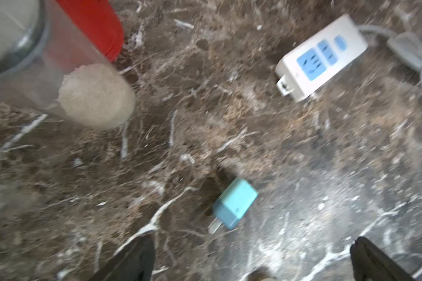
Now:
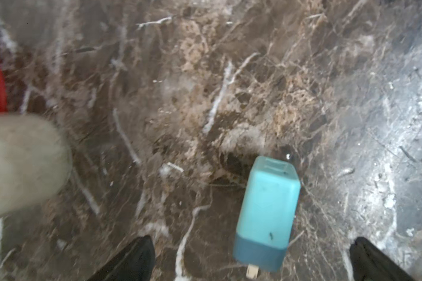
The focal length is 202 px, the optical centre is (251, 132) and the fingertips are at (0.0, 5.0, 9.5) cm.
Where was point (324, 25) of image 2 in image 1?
[288, 140]
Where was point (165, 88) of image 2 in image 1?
[210, 119]
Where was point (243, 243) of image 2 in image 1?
[222, 207]
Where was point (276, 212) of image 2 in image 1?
[243, 200]
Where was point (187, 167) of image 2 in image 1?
[197, 162]
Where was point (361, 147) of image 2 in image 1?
[281, 199]
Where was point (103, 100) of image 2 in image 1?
[173, 102]
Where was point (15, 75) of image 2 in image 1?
[129, 55]
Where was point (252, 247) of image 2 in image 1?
[226, 211]
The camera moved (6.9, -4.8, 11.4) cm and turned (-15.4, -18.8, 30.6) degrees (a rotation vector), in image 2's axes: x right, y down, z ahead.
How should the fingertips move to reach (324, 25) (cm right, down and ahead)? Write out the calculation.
Match in image 1: (288, 140)
Lens distortion: small
Without the rotation = (288, 140) rotated by (15.4, 18.8, -30.6) degrees = (347, 41)
Disparity in x = 347 − 324 = 23 px
Pixels from centre = 347 − 251 = 96 px
Depth = (focal length × move right − pixels from centre × move ahead) / disparity = (202 × 6.9 − 96 × 11.4) / 23 = (1393.8 − 1094.4) / 23 = 299.4 / 23 = 13.0 cm
Right of the camera ≈ 4.7 cm
Down from the camera ≈ -6.4 cm
From the fingertips = (right, down, depth) − fingertips = (4.7, -6.4, 13.0) − (0.0, 5.0, 9.5) = (4.7, -11.4, 3.5) cm
If I closed now, would that point be between the fingertips? no
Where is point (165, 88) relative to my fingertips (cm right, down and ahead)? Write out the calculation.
Match in image 1: (210, 119)
Lens distortion: small
Without the rotation = (210, 119) rotated by (15.4, 18.8, -30.6) degrees = (258, 71)
Disparity in x = 258 − 165 = 93 px
Pixels from centre = 258 − 251 = 7 px
Depth = (focal length × move right − pixels from centre × move ahead) / disparity = (202 × 6.9 − 7 × 11.4) / 93 = (1393.8 − 79.8) / 93 = 1314 / 93 = 14.1 cm
Right of the camera ≈ -6.0 cm
Down from the camera ≈ -2.9 cm
From the fingertips = (right, down, depth) − fingertips = (-6.0, -2.9, 14.1) − (0.0, 5.0, 9.5) = (-6.0, -7.9, 4.6) cm
If I closed now, would that point be between the fingertips? no
